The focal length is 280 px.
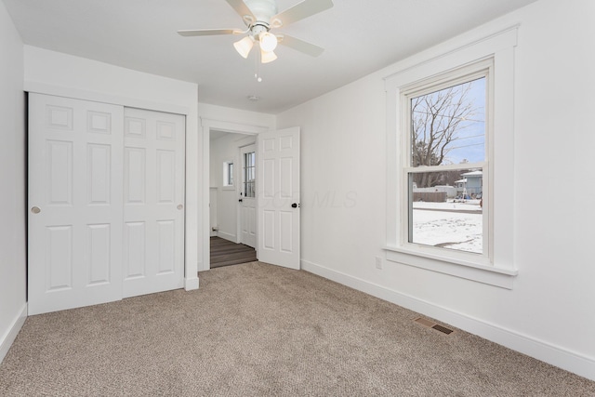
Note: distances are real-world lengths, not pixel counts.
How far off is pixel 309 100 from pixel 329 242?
207 centimetres

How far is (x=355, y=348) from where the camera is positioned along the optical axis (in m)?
2.08

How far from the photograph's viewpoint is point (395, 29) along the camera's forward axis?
2285 millimetres

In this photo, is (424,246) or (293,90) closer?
(424,246)

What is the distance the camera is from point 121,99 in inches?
116

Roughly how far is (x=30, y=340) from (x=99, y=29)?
99.2 inches

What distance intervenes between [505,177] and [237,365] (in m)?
2.37

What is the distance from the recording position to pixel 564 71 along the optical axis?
1857 mm

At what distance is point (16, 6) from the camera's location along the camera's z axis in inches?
79.3

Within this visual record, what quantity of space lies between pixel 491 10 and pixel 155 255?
12.6 feet

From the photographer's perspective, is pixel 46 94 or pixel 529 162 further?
pixel 46 94

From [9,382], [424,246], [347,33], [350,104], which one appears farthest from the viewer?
[350,104]

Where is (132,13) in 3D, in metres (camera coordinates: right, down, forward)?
(-1.23, -1.38, 2.07)

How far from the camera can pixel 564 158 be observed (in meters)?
1.86

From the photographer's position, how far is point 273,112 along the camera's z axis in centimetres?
473

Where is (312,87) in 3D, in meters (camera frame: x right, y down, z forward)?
(0.20, -1.43, 3.59)

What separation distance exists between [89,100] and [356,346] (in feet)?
11.0

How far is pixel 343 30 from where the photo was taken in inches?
90.2

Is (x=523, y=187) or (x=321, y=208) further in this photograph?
(x=321, y=208)

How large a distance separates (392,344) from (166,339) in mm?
1757

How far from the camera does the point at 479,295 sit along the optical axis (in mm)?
2270

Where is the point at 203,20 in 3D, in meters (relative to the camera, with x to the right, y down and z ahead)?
(-0.73, -1.38, 2.16)

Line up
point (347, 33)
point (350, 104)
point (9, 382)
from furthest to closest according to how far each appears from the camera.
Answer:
point (350, 104) > point (347, 33) > point (9, 382)
